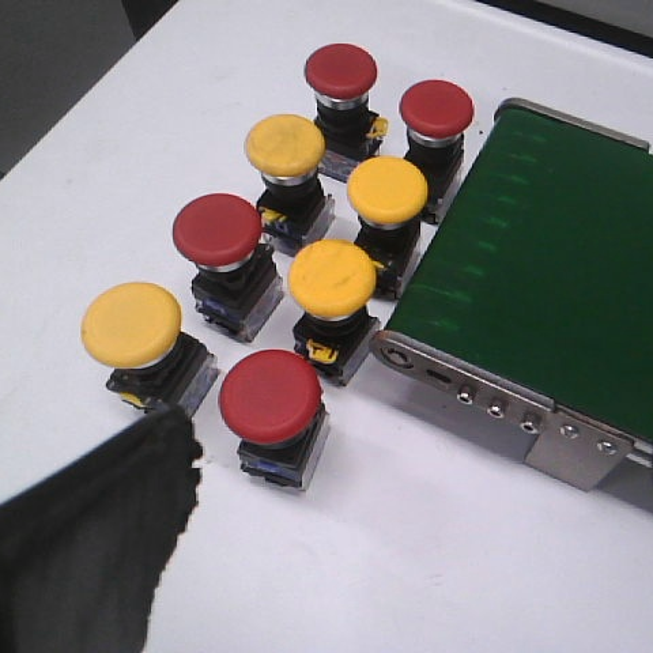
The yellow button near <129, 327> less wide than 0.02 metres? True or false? False
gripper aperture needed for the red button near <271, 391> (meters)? Around 0.037 metres
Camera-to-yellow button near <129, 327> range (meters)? Around 0.267 metres
